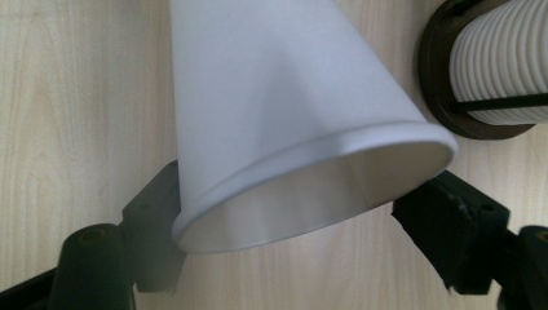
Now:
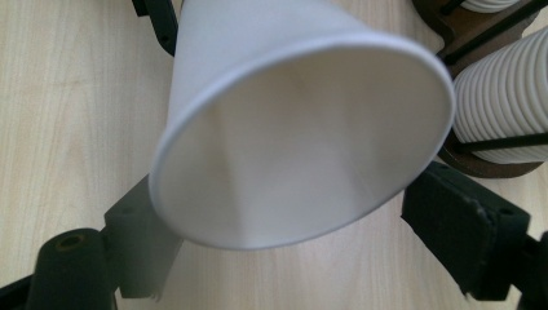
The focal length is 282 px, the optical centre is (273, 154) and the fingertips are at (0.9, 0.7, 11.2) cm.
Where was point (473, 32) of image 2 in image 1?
out of view
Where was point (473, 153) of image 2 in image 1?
[469, 112]
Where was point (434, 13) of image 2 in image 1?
out of view
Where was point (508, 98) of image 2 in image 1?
[517, 55]
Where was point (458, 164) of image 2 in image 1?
[451, 124]
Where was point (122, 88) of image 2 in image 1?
[91, 24]
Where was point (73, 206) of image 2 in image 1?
[44, 156]
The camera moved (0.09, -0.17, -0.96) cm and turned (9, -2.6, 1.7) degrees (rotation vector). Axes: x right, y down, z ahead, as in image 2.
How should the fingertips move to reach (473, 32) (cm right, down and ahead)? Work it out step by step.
Same point in image 1: out of view, so can't triangulate
Depth: about 20.6 cm
Right of the camera: about 14.8 cm
Down from the camera: about -9.0 cm
From the fingertips = (right, down, depth) - fingertips = (14.8, -9.0, 20.6) - (0.9, 0.7, 11.2) = (13.9, -9.7, 9.4) cm
Between the fingers? no
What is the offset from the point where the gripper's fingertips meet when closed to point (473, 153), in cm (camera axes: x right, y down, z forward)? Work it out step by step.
Same point in image 1: (469, 112)
Lens distortion: small
With the camera's turn undone = (469, 112) rotated by (-9, 2.6, -1.7) degrees = (485, 150)
Parallax in x = 485 - 473 = 12 px
Pixels from centre = 485 - 273 = 212 px
Depth = (focal length * move right - pixels from centre * move ahead) / parallax = (282 * 0.09 - 212 * (-0.96)) / 12 = (25.38 - (-203.52)) / 12 = 228.9 / 12 = 19.1 cm
Right of the camera: about 13.7 cm
Down from the camera: about -0.1 cm
From the fingertips = (right, down, depth) - fingertips = (13.7, -0.1, 19.1) - (0.9, 0.7, 11.2) = (12.8, -0.8, 7.9) cm
Between the fingers? no
